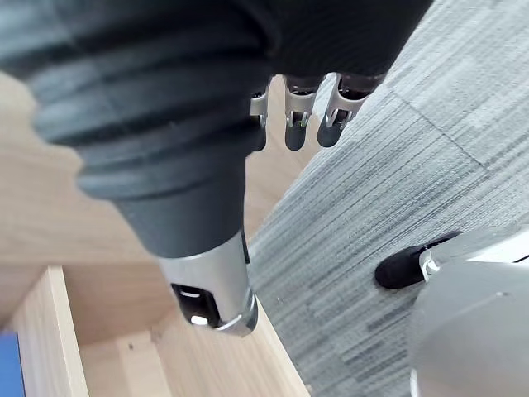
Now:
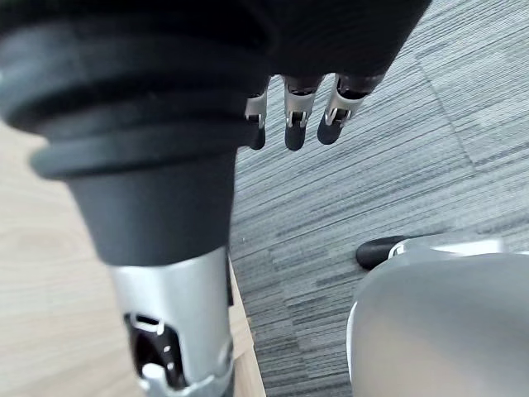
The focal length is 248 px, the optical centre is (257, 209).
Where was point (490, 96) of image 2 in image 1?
[474, 98]
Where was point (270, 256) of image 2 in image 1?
[310, 311]
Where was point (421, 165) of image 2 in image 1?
[430, 180]
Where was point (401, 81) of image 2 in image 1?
[381, 111]
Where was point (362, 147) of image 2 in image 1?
[365, 180]
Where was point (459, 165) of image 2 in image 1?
[468, 170]
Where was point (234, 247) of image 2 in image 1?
[271, 310]
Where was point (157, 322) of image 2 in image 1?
moved
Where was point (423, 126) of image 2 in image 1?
[418, 143]
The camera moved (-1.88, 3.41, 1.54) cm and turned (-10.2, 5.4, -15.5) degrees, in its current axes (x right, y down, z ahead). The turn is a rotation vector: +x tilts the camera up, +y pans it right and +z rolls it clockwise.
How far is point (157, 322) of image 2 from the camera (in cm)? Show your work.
Same point in image 1: it moved, so can't triangulate
Depth ≈ 6.0 cm
